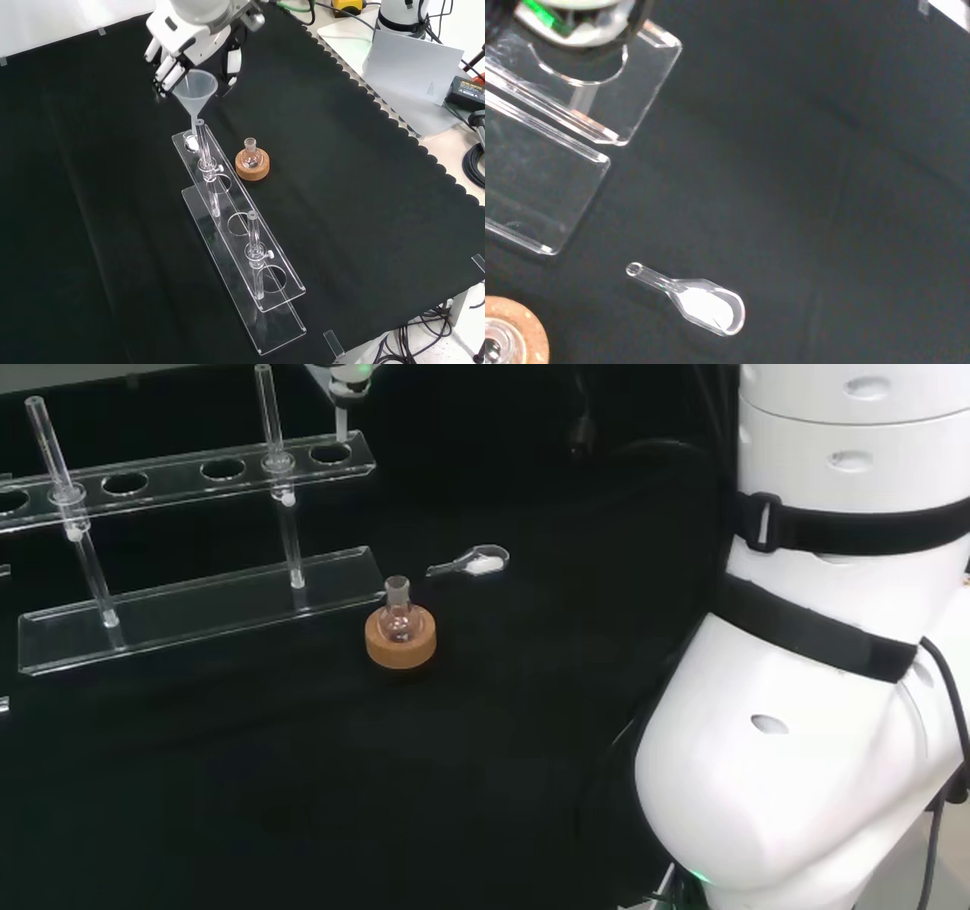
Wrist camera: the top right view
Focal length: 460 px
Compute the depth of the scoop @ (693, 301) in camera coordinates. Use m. The scoop @ (693, 301) is at a depth of 0.384 m.
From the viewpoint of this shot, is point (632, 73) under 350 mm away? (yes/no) Yes
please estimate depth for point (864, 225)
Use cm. The range from the camera to point (864, 225) is 51.2 cm.
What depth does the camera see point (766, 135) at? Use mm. Relative to the camera, point (766, 135) sits at a depth of 494 mm.
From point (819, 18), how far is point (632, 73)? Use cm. From point (819, 18) to point (632, 73) it is 44.5 cm.
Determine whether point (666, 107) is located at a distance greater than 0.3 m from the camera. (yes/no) Yes
